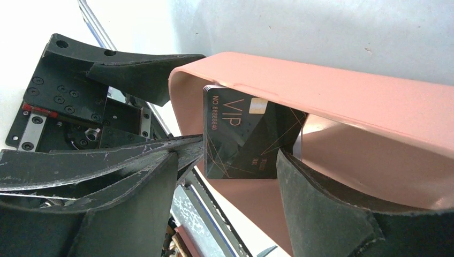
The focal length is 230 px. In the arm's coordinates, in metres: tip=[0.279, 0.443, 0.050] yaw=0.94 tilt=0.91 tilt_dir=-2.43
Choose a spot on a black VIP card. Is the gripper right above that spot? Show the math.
Black VIP card: at (252, 126)
Where the gripper would land: (226, 154)
Error right in the picture ≈ 0.010 m
Error up in the picture ≈ 0.025 m
Picture right, in the arm's axes = (cos(yaw), sin(yaw)) = (cos(0.94), sin(0.94)) = (0.590, 0.808)
Picture up, in the arm's axes = (-sin(yaw), cos(yaw)) = (-0.808, 0.590)
Move = error right · picture right + error up · picture up = 0.010 · (0.590, 0.808) + 0.025 · (-0.808, 0.590) = (-0.014, 0.023) m
Target = tip + move = (0.279, 0.443) + (-0.014, 0.023) = (0.265, 0.466) m
Length of the move = √((-0.014)² + 0.023²) = 0.027 m
Lined up (within 0.02 m)? 0.027 ≥ 0.02, so no
